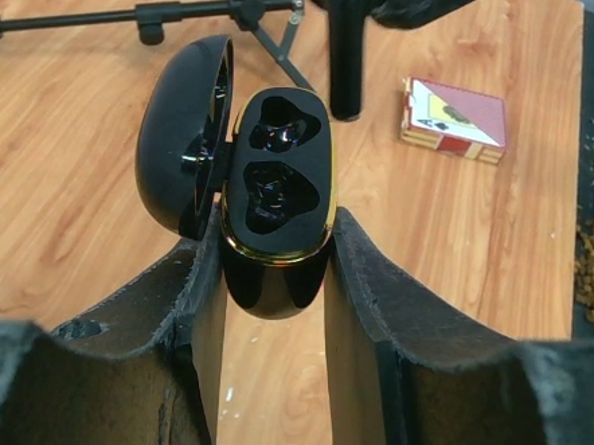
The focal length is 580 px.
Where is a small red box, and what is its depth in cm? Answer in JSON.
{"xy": [453, 116], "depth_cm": 51.5}
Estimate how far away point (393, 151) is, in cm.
50.7
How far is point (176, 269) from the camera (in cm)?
10.0
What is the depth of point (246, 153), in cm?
12.0
